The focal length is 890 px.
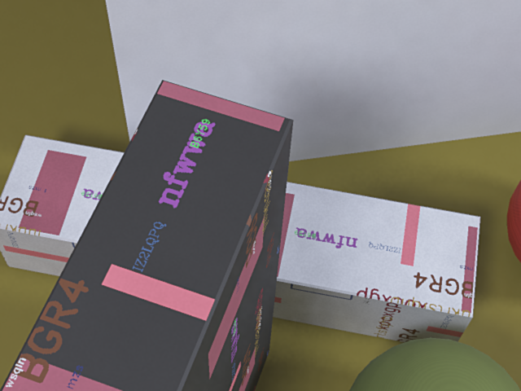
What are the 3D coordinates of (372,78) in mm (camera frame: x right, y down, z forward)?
(48, -50, 381)

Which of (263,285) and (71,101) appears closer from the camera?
(263,285)

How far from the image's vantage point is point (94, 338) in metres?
0.199

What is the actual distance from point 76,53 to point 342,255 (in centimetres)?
18.7

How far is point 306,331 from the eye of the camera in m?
0.383

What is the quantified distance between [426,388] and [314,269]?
0.074 m

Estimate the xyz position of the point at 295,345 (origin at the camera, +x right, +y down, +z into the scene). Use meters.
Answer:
(0.015, 0.064, 0.379)

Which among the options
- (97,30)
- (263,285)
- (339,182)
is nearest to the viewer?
(263,285)

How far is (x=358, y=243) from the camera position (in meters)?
0.362

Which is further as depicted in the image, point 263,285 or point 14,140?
point 14,140

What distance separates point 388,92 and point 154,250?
20.7 centimetres

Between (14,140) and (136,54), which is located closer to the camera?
(136,54)

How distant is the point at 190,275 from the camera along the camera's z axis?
20.7 cm

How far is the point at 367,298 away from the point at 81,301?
0.559 feet

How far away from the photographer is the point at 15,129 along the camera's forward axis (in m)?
0.432

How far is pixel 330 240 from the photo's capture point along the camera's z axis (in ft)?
1.188

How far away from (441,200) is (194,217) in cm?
22.7

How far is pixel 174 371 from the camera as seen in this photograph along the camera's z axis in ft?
0.641

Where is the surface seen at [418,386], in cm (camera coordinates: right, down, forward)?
(5.4, 6.5, 30.2)

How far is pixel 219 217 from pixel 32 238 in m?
0.170

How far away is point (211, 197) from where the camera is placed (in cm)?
21.8

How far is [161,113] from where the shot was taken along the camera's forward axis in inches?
9.08

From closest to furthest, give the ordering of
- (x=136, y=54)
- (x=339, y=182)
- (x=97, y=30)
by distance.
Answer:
(x=136, y=54) → (x=339, y=182) → (x=97, y=30)
